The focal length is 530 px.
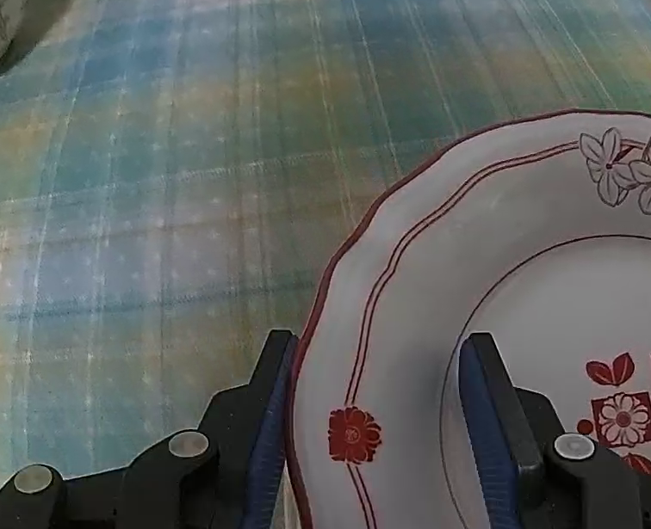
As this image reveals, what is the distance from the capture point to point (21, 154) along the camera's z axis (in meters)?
0.24

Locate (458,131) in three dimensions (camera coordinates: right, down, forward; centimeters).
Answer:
(6.0, -6.0, 22.7)

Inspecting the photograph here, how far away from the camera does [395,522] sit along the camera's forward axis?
3.77 inches

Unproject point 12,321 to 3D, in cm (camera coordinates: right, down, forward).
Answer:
(-13.3, 2.7, 19.7)

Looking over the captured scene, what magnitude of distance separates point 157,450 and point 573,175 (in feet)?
0.41

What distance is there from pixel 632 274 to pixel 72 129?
25.5cm

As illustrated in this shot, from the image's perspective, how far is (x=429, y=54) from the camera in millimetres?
253

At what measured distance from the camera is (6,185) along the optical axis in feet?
0.76

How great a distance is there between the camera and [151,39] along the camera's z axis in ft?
0.90

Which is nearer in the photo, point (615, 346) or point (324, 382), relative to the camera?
point (324, 382)

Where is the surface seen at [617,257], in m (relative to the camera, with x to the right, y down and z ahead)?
(0.084, 0.000, 0.137)

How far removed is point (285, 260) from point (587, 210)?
0.368 ft

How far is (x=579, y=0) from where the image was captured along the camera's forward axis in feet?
0.90

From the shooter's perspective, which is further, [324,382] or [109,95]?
[109,95]

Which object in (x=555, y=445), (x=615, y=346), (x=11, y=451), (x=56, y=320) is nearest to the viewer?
(x=555, y=445)

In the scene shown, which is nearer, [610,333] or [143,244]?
[610,333]

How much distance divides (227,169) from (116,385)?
103 millimetres

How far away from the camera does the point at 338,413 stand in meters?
0.10

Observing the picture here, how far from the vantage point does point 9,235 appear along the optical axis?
0.710 ft

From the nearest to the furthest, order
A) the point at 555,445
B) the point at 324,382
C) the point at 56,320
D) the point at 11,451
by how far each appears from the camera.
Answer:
1. the point at 555,445
2. the point at 324,382
3. the point at 11,451
4. the point at 56,320

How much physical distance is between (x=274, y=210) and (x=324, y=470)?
0.13m

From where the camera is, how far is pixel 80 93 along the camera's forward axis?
25.6 cm

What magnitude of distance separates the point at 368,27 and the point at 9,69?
0.743ft
